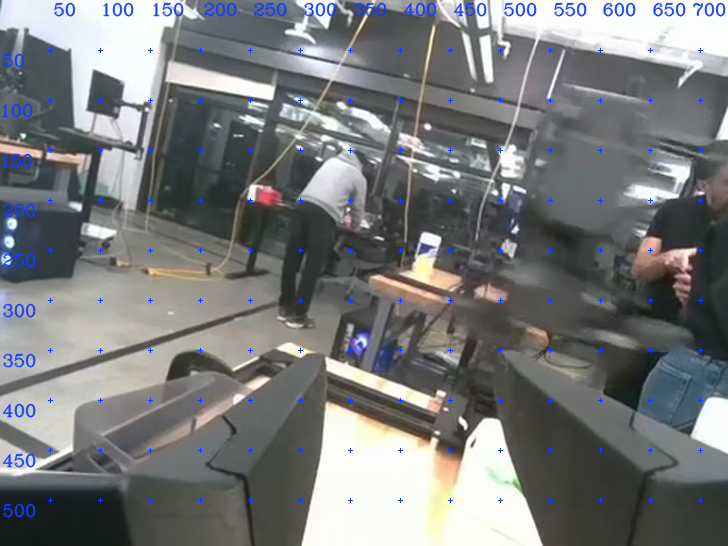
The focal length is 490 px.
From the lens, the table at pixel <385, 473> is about 2.1 ft away.
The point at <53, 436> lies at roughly 5.8 ft from the camera.
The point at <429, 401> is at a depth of 2.9 ft.
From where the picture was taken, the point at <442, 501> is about 2.0 ft away.
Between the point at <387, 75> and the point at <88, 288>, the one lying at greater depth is the point at <387, 75>.
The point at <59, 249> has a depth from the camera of 10.6 ft.
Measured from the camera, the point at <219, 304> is 12.2 ft away.
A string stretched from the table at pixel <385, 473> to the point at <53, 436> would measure 5.4 ft.
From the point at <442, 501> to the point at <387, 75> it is 15.4 ft.
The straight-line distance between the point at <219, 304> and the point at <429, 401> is 10.0 ft.
